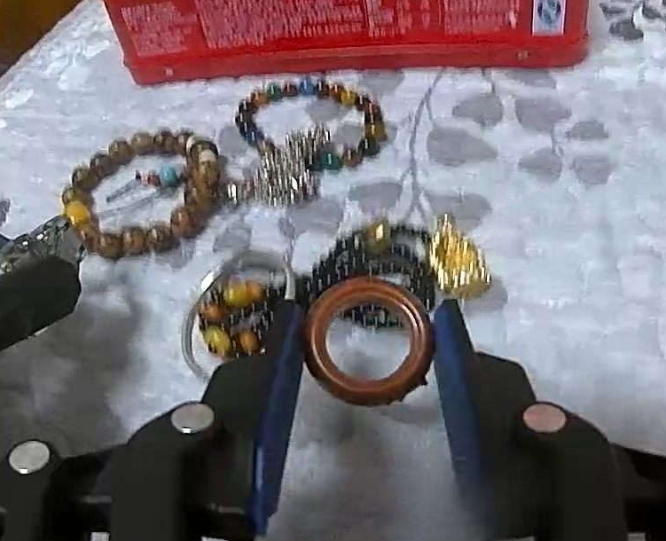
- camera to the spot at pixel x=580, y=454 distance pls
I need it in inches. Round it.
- about 3 in
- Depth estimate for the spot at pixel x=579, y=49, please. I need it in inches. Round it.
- about 9 in
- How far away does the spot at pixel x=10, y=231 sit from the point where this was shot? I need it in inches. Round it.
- about 9 in
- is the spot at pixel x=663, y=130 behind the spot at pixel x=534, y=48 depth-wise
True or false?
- false
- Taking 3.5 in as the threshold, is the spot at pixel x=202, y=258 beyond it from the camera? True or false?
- true
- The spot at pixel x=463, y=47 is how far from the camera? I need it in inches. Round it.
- about 9 in
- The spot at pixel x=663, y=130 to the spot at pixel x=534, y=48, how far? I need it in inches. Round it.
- about 3 in
